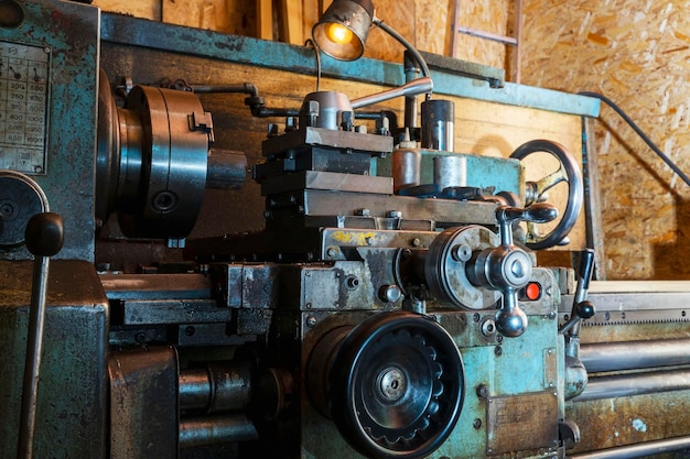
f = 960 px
Q: is the metal data plate near [521, 423] thinner than 0.3 metres across
(yes/no)
A: yes
Q: What's the overall length of the control lever near [573, 328]? Answer in m.
A: 0.26
Q: Does a 0.03 metres opening suffice to grasp the black cylinder near [438, 124] across its width? (yes/no)
A: no
Q: Give me the longest visible dimension of the black cylinder near [438, 124]. Answer in m.
A: 0.10
Q: Between the metal data plate near [521, 423] and the black cylinder near [438, 124], what's the distance? Answer in m.
A: 0.69
Q: Roughly how long would you say the handwheel near [548, 184] is? Answer in m.
A: 0.20
Q: Taking depth into account, what's the distance between the metal lever near [509, 265] and the handwheel near [548, 184]? Answer in m.
A: 0.66
Q: How far from the camera would you say the metal data plate near [521, 423] is? Answer in m.
A: 1.48
